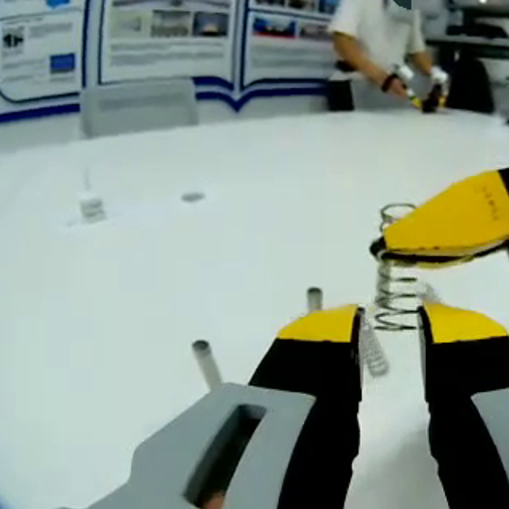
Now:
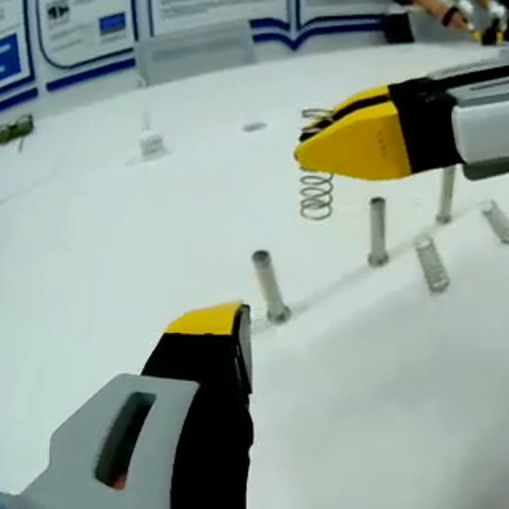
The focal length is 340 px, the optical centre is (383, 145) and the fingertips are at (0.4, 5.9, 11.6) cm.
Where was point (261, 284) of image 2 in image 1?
[203, 373]
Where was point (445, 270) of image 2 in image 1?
[384, 355]
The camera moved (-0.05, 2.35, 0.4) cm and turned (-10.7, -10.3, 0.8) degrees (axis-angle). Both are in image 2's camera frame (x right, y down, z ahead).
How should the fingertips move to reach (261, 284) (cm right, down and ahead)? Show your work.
Match in image 1: (203, 373)
Lens distortion: too large to triangulate
Depth by eye ≈ 18.5 cm
Right of the camera ≈ -7.4 cm
Down from the camera ≈ 8.4 cm
From the fingertips = (right, down, depth) - fingertips = (-7.4, 8.4, 18.5) - (0.4, 5.9, 11.6) = (-7.8, 2.5, 6.9) cm
If I closed now, would that point be between the fingertips? no
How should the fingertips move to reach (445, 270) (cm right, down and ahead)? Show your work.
Match in image 1: (384, 355)
Lens distortion: too large to triangulate
Depth by eye ≈ 24.7 cm
Right of the camera ≈ 4.8 cm
Down from the camera ≈ 9.6 cm
From the fingertips = (right, down, depth) - fingertips = (4.8, 9.6, 24.7) - (0.4, 5.9, 11.6) = (4.4, 3.7, 13.1) cm
If I closed now, would that point be between the fingertips? no
